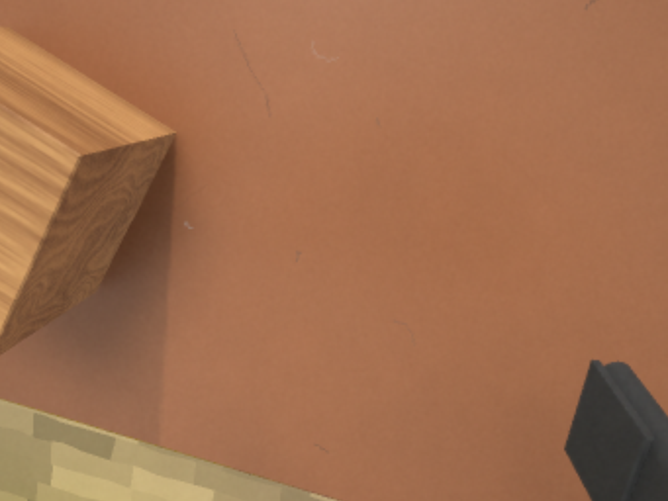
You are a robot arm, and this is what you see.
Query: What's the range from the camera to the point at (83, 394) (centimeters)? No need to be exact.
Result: 22 cm
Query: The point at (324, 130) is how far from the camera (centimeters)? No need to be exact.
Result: 19 cm
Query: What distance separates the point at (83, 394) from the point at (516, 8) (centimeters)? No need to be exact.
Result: 17 cm
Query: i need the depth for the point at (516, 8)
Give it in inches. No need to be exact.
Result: 7 in
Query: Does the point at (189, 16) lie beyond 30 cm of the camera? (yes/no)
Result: No
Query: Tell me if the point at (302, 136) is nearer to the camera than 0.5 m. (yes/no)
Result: Yes
